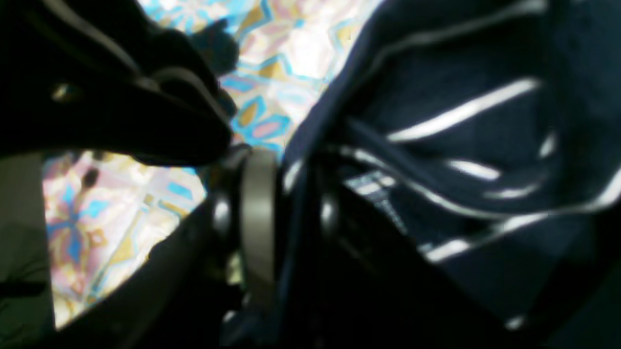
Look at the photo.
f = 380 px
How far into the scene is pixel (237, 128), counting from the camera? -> The camera is 231mm from pixel (237, 128).
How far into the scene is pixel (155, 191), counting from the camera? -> The camera is 233mm from pixel (155, 191).
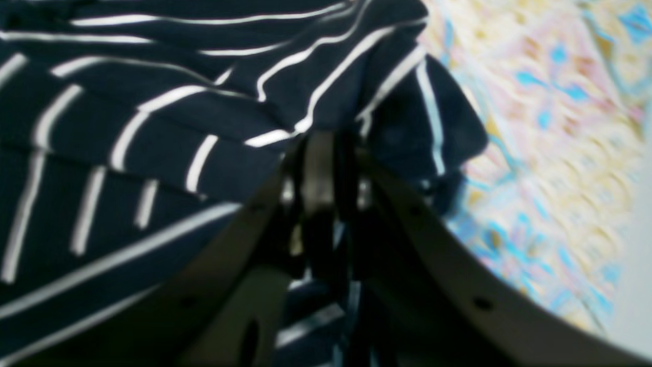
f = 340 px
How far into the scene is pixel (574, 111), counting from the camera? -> The camera is 239mm from pixel (574, 111).
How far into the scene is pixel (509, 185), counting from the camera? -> The camera is 229mm from pixel (509, 185).
